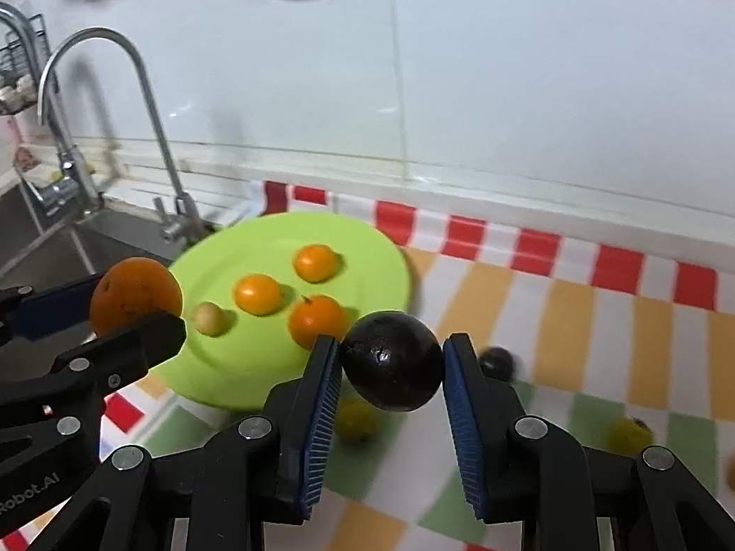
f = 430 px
Input: If a tool must reach the pale small fruit located at (210, 318) from the side facing the dark plum, is that right or left, from the camera's view?
Output: right
Input: For a time-of-flight sensor at the lens, would the pale small fruit located at (210, 318) or the dark plum return its echo earlier? Answer the dark plum or the pale small fruit located at (210, 318).
Output: the dark plum
Input: Which direction, as seen by the camera, would carry the pale small fruit located at (210, 318) toward the dark plum rather than away from it: right or left?
Output: right
Input: If the pale small fruit located at (210, 318) were picked up and set down right beside the dark plum, would it have moved mostly toward the camera or away from the camera?
Output: toward the camera
